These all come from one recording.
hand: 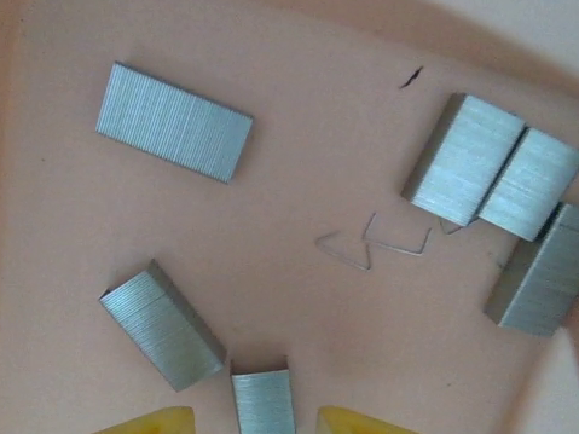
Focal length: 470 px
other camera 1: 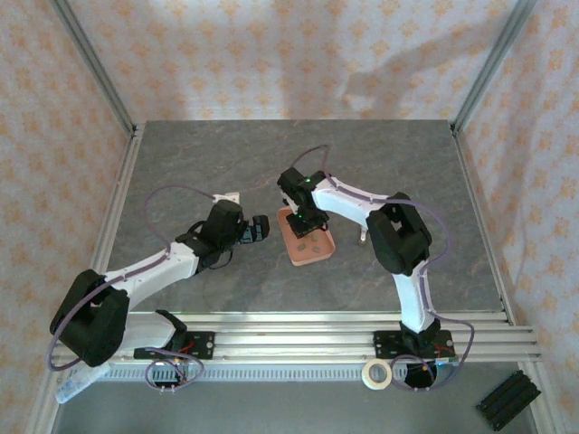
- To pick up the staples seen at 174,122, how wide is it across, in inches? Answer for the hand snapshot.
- 0.5 in.
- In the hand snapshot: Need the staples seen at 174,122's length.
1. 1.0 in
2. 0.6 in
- 1. 1.0 in
